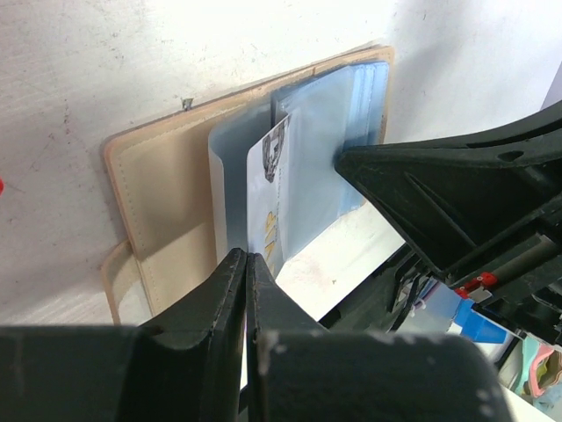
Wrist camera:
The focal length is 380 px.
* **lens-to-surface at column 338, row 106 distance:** 7.5 inches
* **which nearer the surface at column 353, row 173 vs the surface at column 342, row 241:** the surface at column 353, row 173
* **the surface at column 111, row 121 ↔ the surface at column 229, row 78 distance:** 1.9 inches
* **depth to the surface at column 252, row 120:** 6.2 inches
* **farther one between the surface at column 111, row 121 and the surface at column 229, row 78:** the surface at column 229, row 78
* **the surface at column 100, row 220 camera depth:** 5.2 inches
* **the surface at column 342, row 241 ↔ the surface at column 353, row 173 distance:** 3.5 inches
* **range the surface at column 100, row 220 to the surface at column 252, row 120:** 2.8 inches
